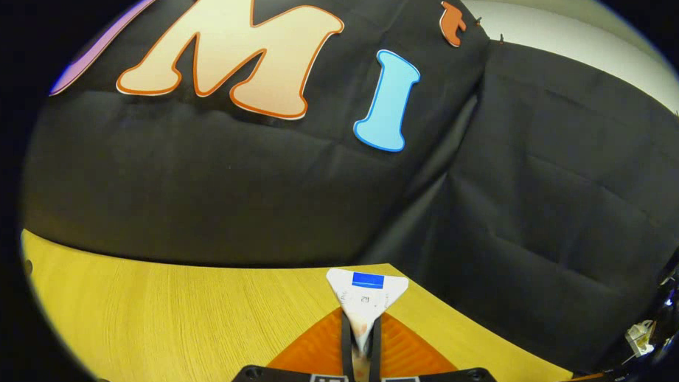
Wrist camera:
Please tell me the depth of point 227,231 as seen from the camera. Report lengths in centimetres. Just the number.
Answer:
38.8
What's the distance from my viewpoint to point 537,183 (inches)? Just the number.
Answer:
24.0
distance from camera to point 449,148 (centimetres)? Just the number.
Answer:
74.6
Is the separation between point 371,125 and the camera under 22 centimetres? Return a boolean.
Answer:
false
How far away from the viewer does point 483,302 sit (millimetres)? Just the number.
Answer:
641
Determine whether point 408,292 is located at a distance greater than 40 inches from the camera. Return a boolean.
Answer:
false
